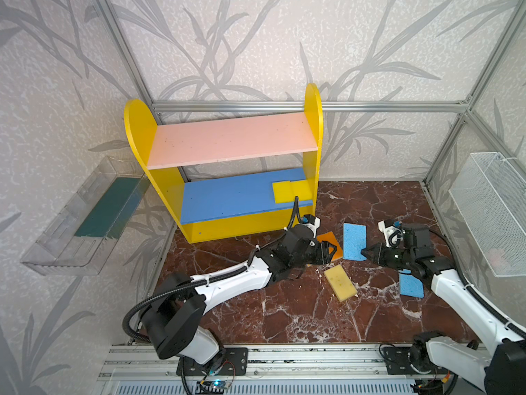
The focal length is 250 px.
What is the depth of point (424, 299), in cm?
87.5
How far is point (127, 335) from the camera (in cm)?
44.2
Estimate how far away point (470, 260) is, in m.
0.996
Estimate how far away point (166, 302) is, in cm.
47.6
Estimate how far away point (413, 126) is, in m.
1.069
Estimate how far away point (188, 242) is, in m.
1.015
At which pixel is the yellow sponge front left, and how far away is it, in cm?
(283, 193), 96.3 cm
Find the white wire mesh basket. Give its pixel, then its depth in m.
(504, 235), 0.800 m
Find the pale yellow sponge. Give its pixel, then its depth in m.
(337, 279), 0.902 m
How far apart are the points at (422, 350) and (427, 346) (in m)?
0.030
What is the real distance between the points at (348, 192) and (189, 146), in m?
0.722
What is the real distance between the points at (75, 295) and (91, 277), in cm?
6.4
